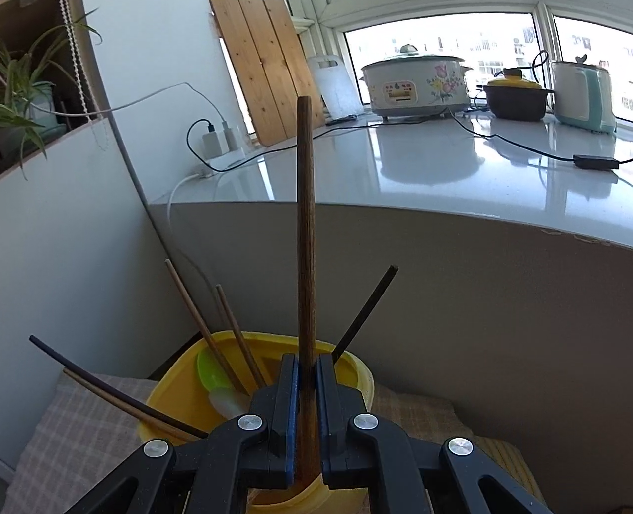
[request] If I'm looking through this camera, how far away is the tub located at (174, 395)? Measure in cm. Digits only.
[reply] 19.2
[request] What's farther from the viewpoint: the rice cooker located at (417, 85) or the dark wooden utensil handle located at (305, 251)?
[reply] rice cooker
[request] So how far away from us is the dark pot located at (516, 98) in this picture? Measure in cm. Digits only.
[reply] 49.9
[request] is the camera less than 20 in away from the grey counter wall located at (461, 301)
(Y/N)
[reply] Y
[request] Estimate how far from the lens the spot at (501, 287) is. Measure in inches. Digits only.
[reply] 7.9
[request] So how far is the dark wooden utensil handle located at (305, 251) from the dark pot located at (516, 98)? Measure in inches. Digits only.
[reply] 27.2
